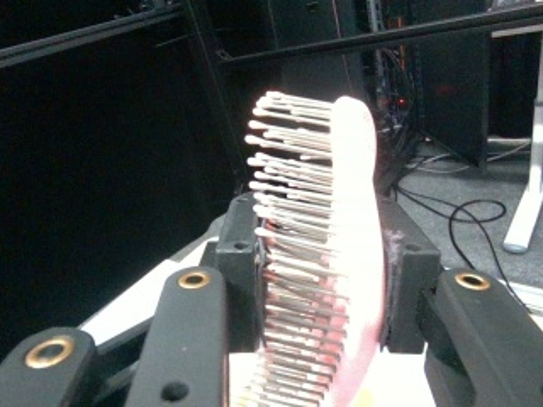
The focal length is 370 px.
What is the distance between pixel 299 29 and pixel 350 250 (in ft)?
4.29

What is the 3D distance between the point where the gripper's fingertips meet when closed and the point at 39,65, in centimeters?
112.4

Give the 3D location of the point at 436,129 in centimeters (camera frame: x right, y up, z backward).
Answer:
(79.1, 35.3, -175.0)

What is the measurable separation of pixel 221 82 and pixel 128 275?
764 mm

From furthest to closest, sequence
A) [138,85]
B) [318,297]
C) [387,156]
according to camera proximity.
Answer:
[387,156]
[138,85]
[318,297]

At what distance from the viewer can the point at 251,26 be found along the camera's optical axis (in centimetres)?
125.0

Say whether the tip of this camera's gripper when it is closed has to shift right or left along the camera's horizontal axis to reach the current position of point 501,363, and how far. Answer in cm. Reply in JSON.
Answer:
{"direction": "right", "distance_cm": 2.3}

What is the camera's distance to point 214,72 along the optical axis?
1323 mm

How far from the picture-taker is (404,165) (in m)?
1.82

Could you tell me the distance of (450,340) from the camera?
0.225 ft

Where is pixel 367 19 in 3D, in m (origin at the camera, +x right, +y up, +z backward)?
(0.414, 0.793, -1.577)

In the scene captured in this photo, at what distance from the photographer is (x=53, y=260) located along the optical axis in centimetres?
108.6

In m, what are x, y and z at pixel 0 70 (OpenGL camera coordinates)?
(-0.669, 0.330, -0.910)

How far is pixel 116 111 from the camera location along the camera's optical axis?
1.15m

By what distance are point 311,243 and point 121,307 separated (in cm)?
49.1

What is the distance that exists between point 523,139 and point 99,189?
182.7 centimetres

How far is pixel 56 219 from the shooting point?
42.35 inches

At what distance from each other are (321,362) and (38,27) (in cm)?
119.6

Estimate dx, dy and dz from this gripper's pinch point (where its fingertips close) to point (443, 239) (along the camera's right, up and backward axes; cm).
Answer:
(62.7, -12.8, -124.3)

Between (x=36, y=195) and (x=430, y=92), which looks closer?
(x=36, y=195)

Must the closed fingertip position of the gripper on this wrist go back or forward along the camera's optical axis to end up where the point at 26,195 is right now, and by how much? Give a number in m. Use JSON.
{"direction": "forward", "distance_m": 0.892}

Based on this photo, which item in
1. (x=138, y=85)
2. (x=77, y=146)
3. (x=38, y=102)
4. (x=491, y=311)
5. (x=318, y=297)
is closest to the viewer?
(x=491, y=311)

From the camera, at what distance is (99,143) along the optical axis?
113.0cm

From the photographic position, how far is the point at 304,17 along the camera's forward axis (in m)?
1.24

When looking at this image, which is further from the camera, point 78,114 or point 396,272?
point 78,114

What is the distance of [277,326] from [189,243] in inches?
55.79

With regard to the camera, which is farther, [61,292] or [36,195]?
[61,292]
